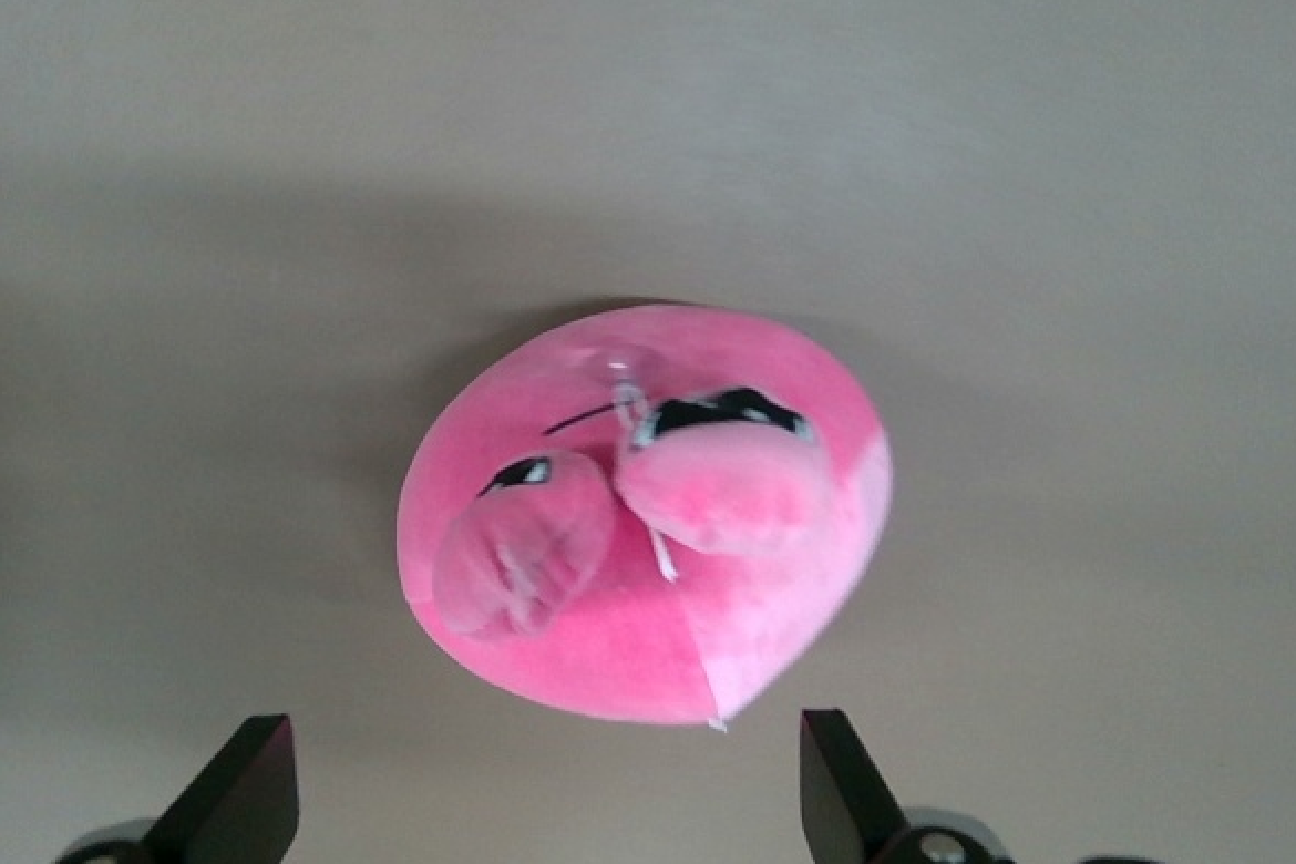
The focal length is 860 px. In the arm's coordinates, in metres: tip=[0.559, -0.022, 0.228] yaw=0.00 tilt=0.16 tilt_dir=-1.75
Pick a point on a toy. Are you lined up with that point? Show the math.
Toy: at (645, 510)
Where the gripper would land: (590, 413)
Gap right in the picture ~ 0.020 m
Gap up in the picture ~ 0.020 m (measured parallel to the ground, though from here the point appears below the landing spot)
Picture right, in the arm's axes = (cos(yaw), sin(yaw)) = (cos(0.00), sin(0.00)) = (1.000, 0.000)
Picture up, in the arm's axes = (-sin(yaw), cos(yaw)) = (0.000, 1.000)
Move = gap right * picture right + gap up * picture up = 0.020 * (1.000, 0.000) + 0.020 * (0.000, 1.000) = (0.020, 0.020) m
New position = tip + move = (0.559, -0.022) + (0.020, 0.020) = (0.579, -0.002) m
Distance to move = sqrt(0.020**2 + 0.020**2) = 0.028 m
Lined up (within 0.02 m)? 0.028 >= 0.02, so no
